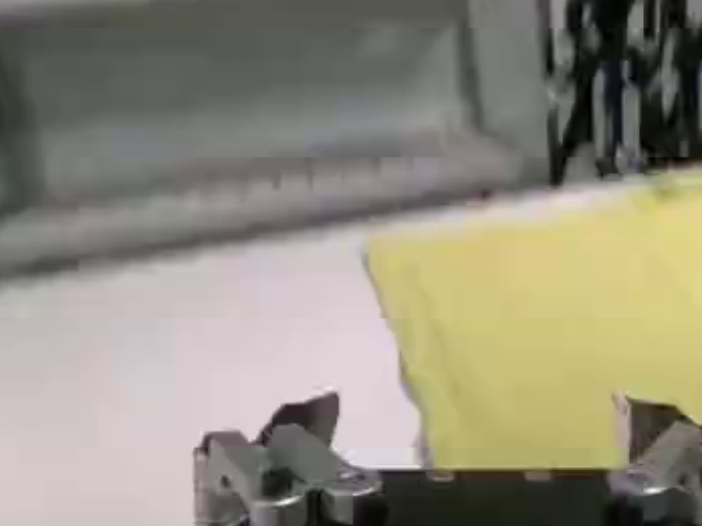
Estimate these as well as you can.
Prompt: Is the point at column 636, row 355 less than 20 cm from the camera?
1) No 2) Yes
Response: 1

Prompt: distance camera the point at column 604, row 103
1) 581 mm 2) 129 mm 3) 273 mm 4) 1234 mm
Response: 4

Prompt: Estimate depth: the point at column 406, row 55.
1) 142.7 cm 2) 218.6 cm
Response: 1

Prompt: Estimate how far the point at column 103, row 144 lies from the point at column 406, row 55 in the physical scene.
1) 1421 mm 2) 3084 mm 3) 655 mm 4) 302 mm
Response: 3

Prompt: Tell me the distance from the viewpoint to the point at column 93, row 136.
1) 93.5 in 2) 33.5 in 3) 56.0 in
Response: 3

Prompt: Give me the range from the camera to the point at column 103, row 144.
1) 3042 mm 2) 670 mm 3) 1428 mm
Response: 3

